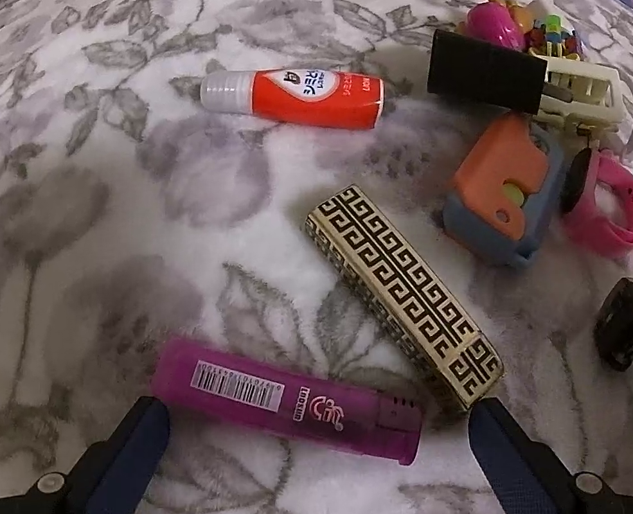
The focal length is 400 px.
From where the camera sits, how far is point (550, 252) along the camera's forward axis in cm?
14.3

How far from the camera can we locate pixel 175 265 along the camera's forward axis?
0.425 feet

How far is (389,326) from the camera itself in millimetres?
117

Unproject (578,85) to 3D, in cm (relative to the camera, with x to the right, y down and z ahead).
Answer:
(13.6, -9.4, 16.0)

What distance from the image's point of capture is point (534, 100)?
5.56 inches

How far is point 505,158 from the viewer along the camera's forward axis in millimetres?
137

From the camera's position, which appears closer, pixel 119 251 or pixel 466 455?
pixel 466 455

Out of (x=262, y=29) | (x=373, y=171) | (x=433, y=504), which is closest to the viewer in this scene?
(x=433, y=504)

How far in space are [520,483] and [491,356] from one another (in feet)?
0.143

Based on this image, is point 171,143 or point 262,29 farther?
point 262,29

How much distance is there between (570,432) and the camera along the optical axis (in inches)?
4.34

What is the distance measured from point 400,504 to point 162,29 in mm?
254

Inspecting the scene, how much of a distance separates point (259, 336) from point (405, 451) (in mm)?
57

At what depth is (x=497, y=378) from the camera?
10.6 cm

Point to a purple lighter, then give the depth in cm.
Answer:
(286, 407), 10.2 cm

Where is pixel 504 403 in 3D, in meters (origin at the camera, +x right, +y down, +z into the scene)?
(0.064, 0.048, 0.115)

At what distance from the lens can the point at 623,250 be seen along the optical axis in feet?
0.444

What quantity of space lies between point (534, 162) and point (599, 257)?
5.5cm

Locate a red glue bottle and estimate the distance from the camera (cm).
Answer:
[299,99], 14.7 cm
